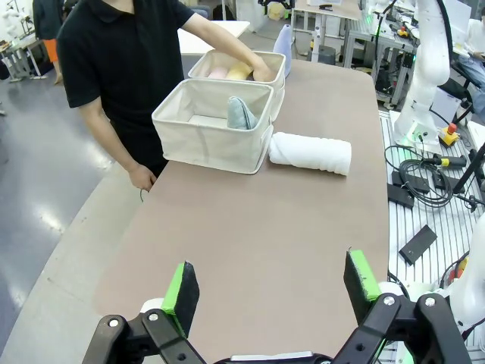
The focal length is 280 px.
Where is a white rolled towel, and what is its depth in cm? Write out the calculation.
Location: (311, 152)
Edge pixels: (269, 145), (351, 159)
Size in pixels = √((351 - 269)² + (159 - 145)²) = 83 px
Real size ≈ 20.8 cm
Depth = focal length · real size / size in pixels = 280 · 20.8 / 83 = 70.2 cm
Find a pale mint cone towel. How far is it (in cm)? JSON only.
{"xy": [240, 114], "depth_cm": 59.9}
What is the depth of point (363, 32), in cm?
183.7
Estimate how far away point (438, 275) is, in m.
0.63
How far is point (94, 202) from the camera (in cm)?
177.6
